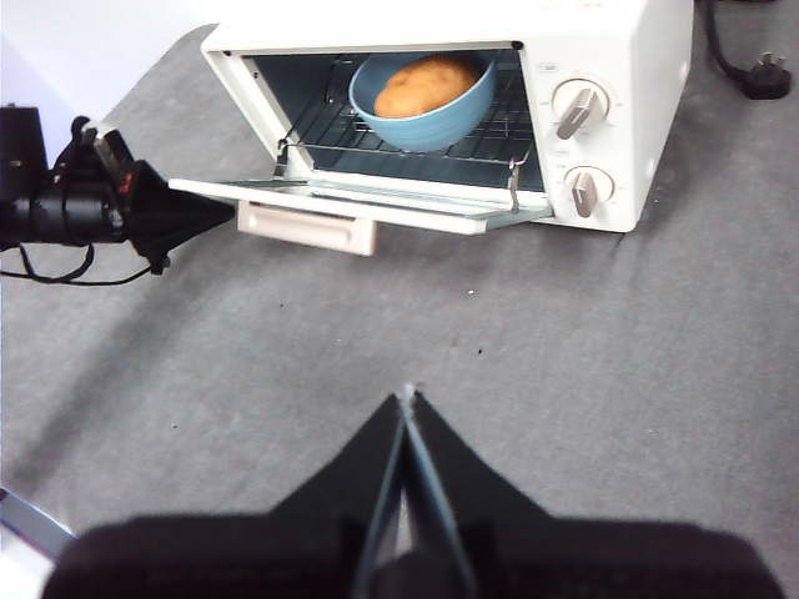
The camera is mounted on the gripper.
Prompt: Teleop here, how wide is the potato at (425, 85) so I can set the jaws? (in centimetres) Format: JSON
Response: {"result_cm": 4.2}

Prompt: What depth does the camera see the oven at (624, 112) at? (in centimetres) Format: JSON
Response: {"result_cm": 36.4}

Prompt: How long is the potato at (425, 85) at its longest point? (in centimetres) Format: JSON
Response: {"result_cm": 8.6}

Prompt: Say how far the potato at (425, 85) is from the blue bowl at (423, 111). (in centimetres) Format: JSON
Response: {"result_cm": 2.0}

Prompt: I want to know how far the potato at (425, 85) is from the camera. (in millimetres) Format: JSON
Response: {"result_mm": 433}

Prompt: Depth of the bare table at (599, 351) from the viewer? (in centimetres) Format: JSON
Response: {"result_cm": 43.4}

